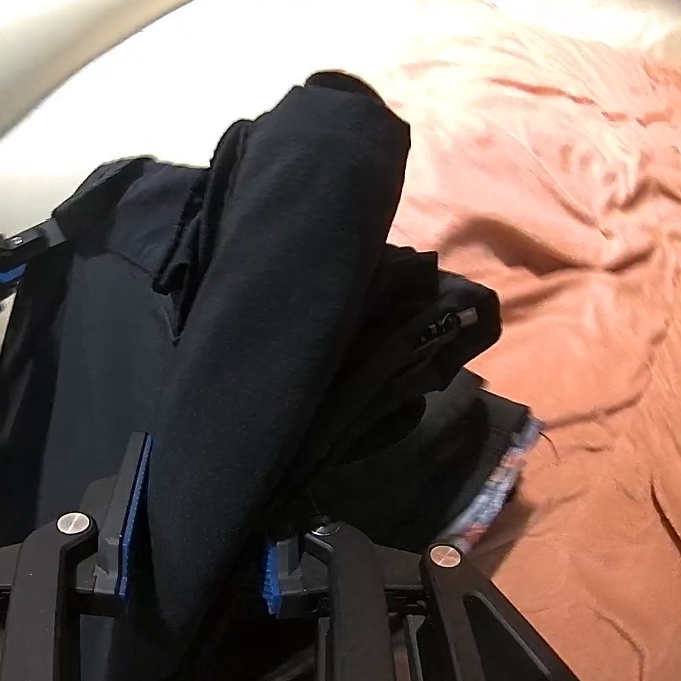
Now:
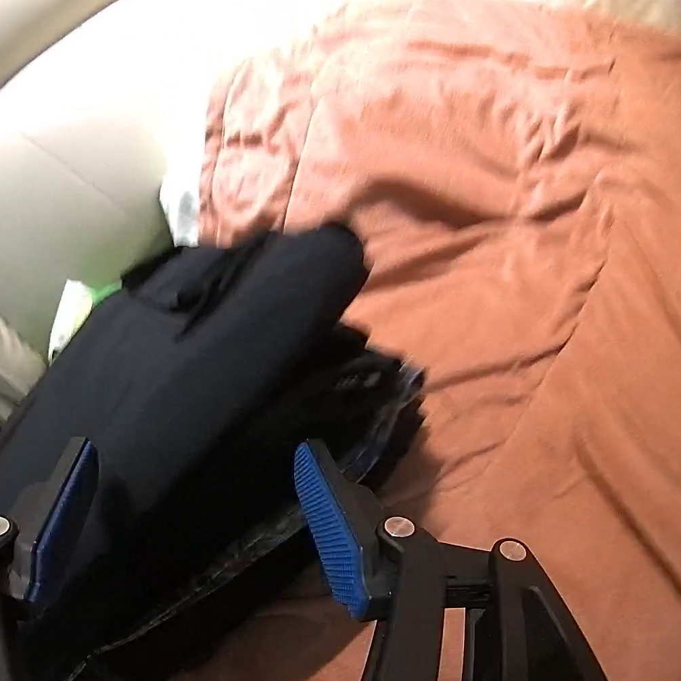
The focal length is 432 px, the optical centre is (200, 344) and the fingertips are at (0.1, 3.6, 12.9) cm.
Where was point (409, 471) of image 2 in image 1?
[506, 516]
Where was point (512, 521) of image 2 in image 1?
[592, 565]
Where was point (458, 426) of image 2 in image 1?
[550, 472]
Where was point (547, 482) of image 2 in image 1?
[624, 528]
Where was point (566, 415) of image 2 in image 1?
[641, 464]
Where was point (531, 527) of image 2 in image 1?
[609, 570]
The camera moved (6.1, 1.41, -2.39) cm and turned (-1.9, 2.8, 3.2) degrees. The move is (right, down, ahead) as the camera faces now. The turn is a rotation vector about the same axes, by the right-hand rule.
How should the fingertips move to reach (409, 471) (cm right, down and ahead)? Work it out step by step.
In image 1: (506, 516)
Lens distortion: too large to triangulate
Depth by eye ≈ 26.7 cm
Right of the camera ≈ 14.6 cm
Down from the camera ≈ 8.9 cm
Offset = (right, down, depth) - fingertips = (14.6, 8.9, 26.7) - (0.1, 3.6, 12.9) = (14.5, 5.3, 13.8) cm
Between the fingers? no
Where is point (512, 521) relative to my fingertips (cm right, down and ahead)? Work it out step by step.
In image 1: (592, 565)
Lens distortion: too large to triangulate
Depth by eye ≈ 19.5 cm
Right of the camera ≈ 19.0 cm
Down from the camera ≈ 10.8 cm
Offset = (right, down, depth) - fingertips = (19.0, 10.8, 19.5) - (0.1, 3.6, 12.9) = (18.9, 7.2, 6.6) cm
Between the fingers? no
